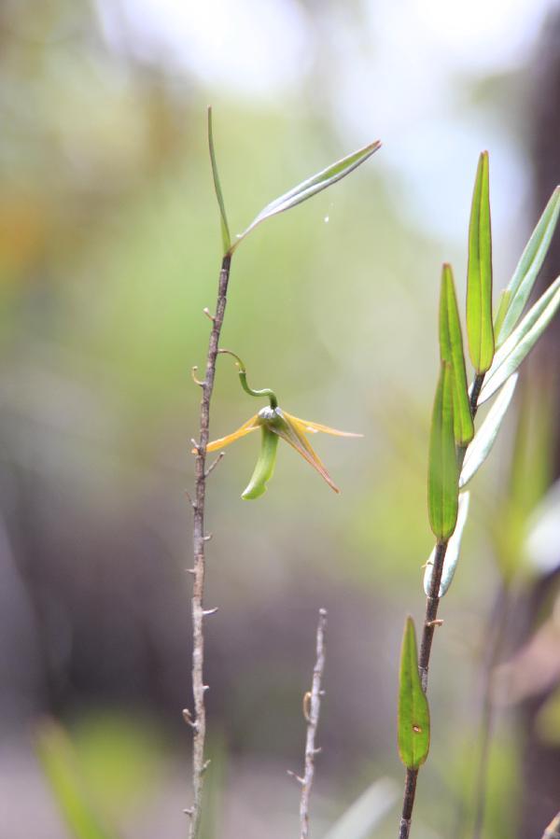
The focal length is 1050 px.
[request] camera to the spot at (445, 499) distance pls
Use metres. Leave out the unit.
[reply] 0.169
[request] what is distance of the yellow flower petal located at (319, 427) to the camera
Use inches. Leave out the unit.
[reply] 7.9
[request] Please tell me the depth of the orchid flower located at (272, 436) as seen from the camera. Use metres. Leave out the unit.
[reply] 0.192
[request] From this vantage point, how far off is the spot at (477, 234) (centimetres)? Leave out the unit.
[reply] 17.6
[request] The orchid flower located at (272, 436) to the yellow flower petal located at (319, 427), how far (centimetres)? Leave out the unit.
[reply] 1.2
